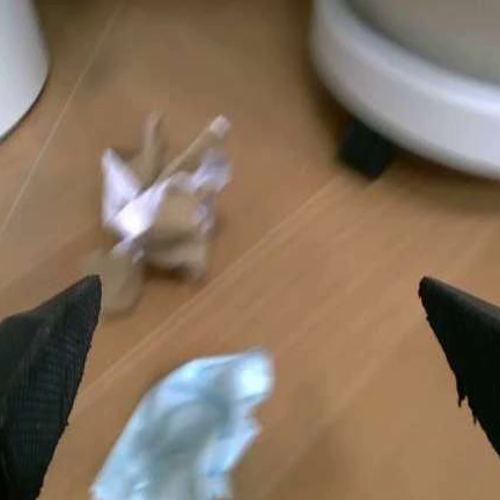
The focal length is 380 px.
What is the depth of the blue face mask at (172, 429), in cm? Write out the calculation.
Actual size: about 9.7 cm
Edges: (133, 412), (241, 458)
Apparent size = sqrt((241 - 133)^2 + (458 - 412)^2) = 117 px
Depth = focal length * actual size / apparent size = 380 * 9.7 / 117 = 31.5 cm
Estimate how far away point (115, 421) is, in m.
0.337
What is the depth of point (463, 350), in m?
0.104
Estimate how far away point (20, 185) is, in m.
0.506
